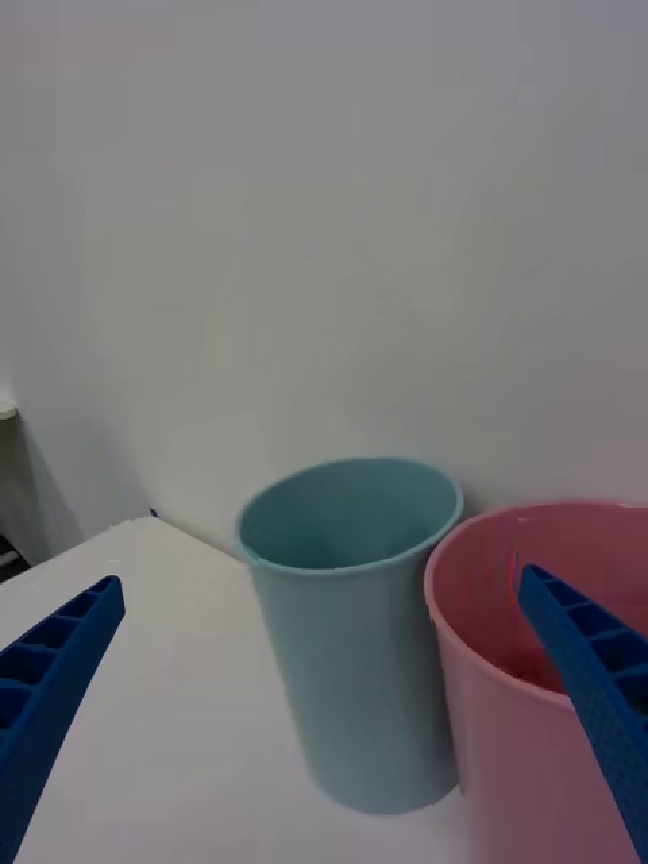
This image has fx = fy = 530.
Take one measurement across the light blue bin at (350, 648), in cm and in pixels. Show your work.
Actual size ≈ 26.6 cm
Opposite edges: (343, 805), (351, 460)
Size in the image = √((351 − 343)² + (805 − 460)²) = 345 px
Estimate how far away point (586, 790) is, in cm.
22.4
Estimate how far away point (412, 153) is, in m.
0.356
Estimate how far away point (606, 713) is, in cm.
9.1
